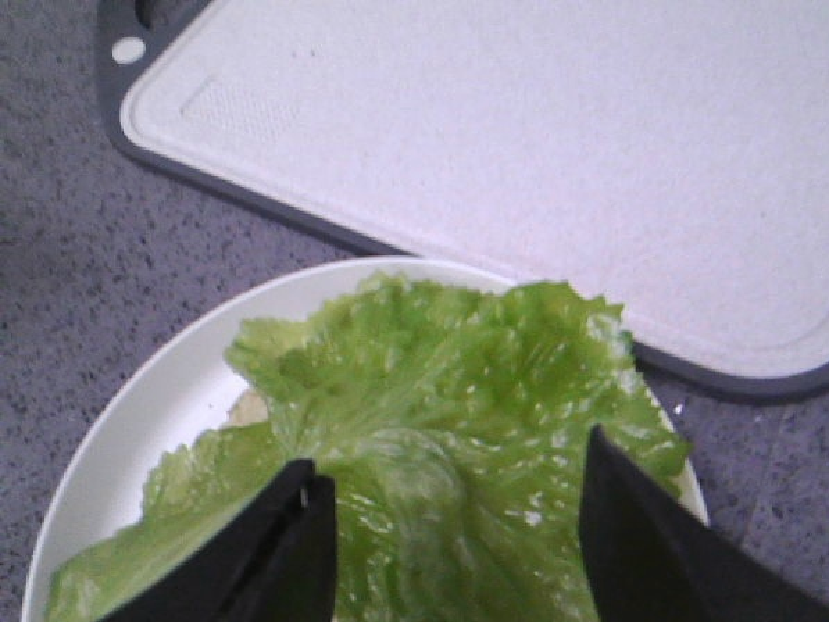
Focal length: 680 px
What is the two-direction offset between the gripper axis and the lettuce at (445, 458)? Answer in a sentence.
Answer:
It's 2 millimeters left and 21 millimeters down in the gripper's frame.
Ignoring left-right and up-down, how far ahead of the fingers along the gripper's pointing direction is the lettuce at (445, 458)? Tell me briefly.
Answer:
48 millimeters or so.
